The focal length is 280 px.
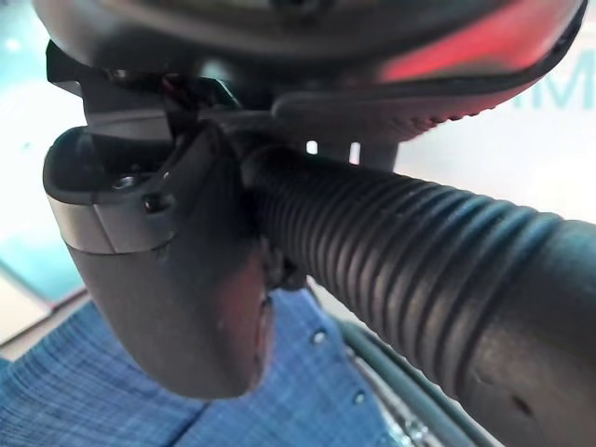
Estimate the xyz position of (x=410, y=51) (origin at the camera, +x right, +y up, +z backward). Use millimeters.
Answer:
(18, 29, -45)

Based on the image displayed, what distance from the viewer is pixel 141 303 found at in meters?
0.063

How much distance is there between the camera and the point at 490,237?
4.6cm

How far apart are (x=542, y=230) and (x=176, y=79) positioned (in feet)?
0.231

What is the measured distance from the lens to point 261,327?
8.6cm

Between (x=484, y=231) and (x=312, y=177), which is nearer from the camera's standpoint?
(x=484, y=231)

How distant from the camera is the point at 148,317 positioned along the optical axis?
6.6 cm

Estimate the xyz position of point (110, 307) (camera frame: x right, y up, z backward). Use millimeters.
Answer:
(-43, -17, -65)

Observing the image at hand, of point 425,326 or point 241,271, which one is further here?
point 241,271

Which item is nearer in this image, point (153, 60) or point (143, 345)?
point (153, 60)

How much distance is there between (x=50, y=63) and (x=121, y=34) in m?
0.022

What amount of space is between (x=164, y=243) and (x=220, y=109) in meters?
0.033

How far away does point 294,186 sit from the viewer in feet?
0.229

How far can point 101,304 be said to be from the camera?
65 millimetres

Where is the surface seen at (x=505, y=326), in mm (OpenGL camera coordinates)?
(31, -14, -42)

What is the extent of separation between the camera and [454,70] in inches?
1.99

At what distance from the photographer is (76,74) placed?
0.054 metres

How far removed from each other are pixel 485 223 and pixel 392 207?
0.051 feet

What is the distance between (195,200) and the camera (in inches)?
2.33

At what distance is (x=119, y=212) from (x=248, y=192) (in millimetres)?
34
